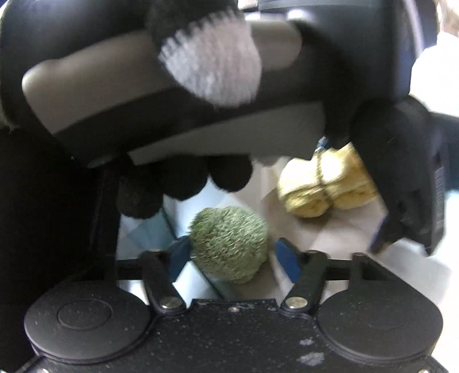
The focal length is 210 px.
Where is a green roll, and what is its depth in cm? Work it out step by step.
Pixel: (229, 244)
Edge pixels: (191, 248), (267, 242)
Apparent size = sqrt((267 - 191)^2 + (248 - 242)^2) = 76 px
Physical size: about 4.7 cm
Depth = focal length * physical size / apparent size = 210 * 4.7 / 76 = 13.0 cm
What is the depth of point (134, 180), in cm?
6.8
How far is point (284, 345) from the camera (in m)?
0.04
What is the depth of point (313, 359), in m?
0.04
